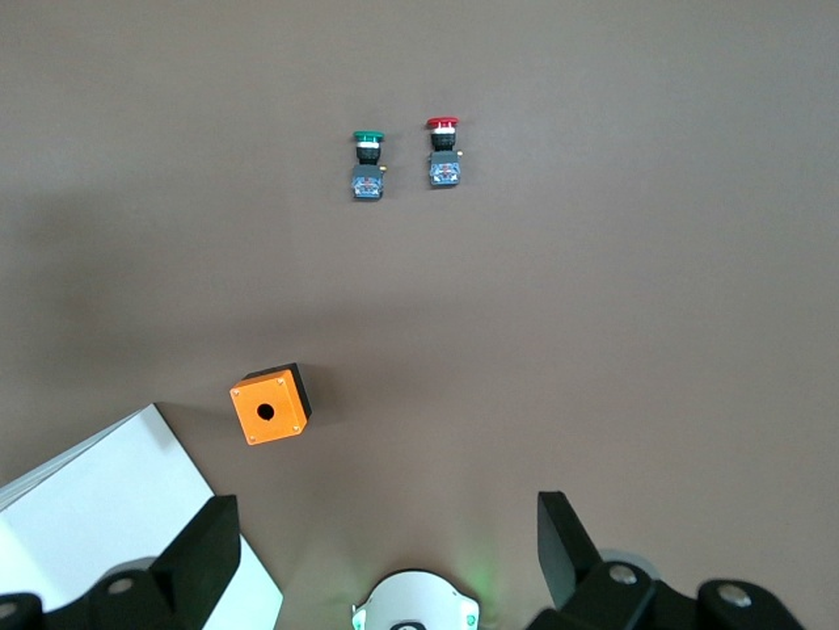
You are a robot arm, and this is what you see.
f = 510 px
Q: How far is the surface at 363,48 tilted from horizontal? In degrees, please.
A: 0 degrees
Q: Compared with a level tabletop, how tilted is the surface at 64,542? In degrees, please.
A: 86 degrees
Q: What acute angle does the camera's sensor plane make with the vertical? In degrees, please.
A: 78 degrees
